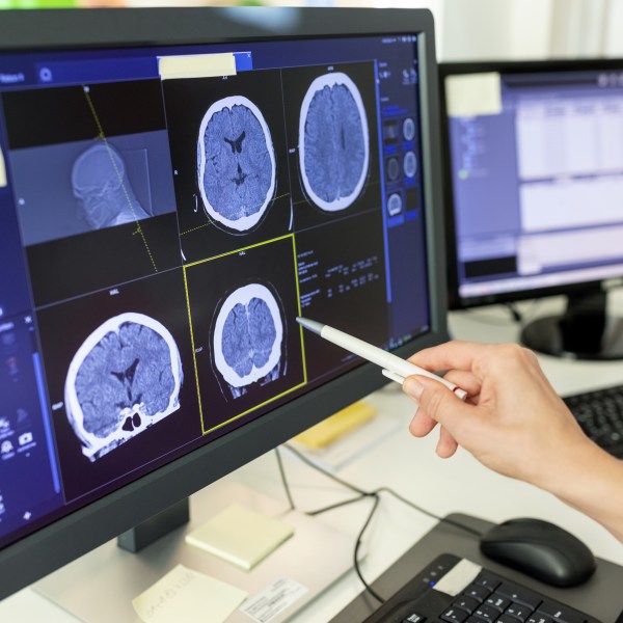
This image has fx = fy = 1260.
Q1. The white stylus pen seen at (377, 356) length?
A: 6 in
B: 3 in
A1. A

